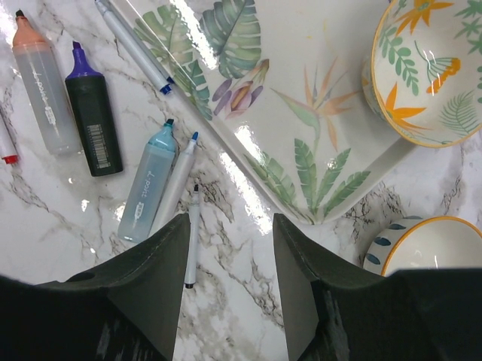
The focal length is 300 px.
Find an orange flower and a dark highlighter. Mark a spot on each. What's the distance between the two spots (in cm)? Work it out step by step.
Orange flower: pixel (417, 15), depth: about 23.4 cm
Dark highlighter: pixel (86, 83), depth: about 21.2 cm
Difference across the image: about 26.0 cm
Depth difference = 23.4 - 21.2 = 2.2 cm
Straight-line distance = sqrt(difference across the image^2 + depth difference^2) = sqrt(26.0^2 + 2.2^2) = 26.1 cm
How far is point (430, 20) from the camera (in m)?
0.238
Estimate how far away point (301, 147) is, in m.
0.259
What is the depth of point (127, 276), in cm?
7.6
